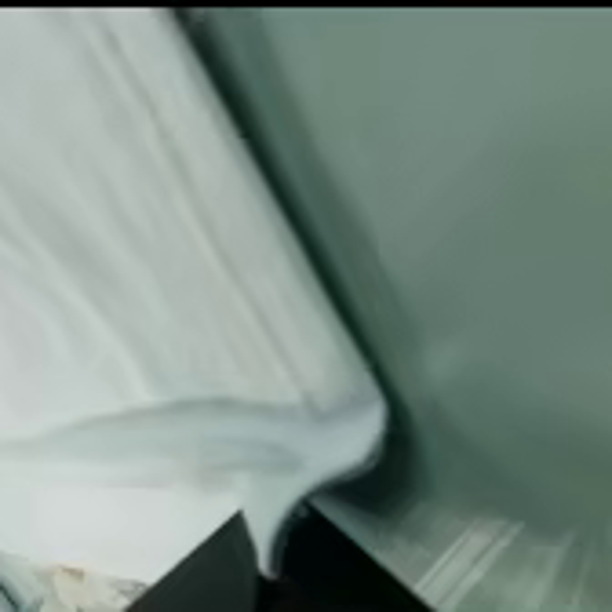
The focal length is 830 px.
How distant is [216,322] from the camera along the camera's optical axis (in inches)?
6.33

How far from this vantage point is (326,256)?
13.4 centimetres

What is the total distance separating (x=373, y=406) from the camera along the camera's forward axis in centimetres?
14.4

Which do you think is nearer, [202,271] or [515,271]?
[515,271]

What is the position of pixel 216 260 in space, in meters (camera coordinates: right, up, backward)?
(-0.016, 0.008, -0.150)

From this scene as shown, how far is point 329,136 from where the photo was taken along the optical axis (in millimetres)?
120

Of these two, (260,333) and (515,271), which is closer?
(515,271)

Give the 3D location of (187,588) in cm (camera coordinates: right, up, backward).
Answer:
(-2.0, -4.8, -13.7)

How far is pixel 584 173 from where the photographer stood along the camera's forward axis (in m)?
0.097

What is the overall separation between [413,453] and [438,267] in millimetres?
41

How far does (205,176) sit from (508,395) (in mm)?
60

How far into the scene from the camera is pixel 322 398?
0.152 metres

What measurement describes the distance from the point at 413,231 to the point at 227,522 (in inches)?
3.29

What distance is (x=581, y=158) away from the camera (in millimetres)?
97

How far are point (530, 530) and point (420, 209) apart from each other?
58 millimetres

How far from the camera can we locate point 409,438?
14.5cm

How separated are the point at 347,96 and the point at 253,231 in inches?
1.30

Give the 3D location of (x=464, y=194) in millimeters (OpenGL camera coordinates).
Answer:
(20, 14, -110)

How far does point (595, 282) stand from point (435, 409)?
0.132 feet

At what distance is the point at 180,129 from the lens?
13.7 cm
